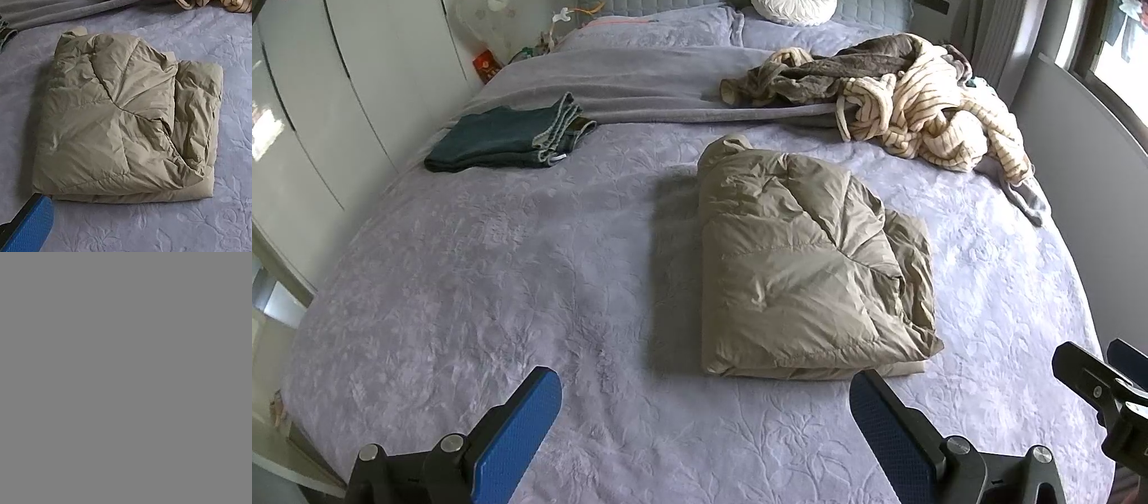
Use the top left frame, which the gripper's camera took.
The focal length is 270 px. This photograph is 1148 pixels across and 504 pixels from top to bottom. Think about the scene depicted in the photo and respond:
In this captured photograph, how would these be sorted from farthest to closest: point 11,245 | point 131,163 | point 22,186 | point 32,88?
point 32,88 → point 22,186 → point 131,163 → point 11,245

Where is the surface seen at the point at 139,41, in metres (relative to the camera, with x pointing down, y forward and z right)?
(-0.134, 0.407, 0.020)

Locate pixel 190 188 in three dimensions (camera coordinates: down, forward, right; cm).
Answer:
(8.2, 33.3, 8.2)

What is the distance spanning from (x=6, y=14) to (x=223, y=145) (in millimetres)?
850

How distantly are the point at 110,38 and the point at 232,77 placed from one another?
0.792 ft

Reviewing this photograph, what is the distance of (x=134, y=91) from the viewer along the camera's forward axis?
37.3cm

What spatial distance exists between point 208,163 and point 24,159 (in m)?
0.331

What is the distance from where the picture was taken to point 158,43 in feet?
1.911

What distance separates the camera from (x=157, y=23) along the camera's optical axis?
2.095ft

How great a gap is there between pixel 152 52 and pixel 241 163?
0.218 meters

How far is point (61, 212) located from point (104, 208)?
7.1 centimetres

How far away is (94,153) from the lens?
33.2cm

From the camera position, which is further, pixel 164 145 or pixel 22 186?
pixel 22 186

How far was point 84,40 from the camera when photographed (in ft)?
1.481

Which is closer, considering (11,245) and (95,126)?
(11,245)

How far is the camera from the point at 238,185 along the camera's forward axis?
1.151 ft

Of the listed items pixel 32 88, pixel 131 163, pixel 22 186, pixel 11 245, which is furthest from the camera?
pixel 32 88

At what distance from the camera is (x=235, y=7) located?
0.607 meters

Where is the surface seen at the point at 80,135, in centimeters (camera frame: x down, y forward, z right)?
(1.3, 35.4, -6.1)

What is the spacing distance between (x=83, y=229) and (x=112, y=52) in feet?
0.887

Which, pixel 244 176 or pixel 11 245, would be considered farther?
pixel 244 176

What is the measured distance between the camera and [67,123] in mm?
378

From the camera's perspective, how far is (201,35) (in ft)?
1.890
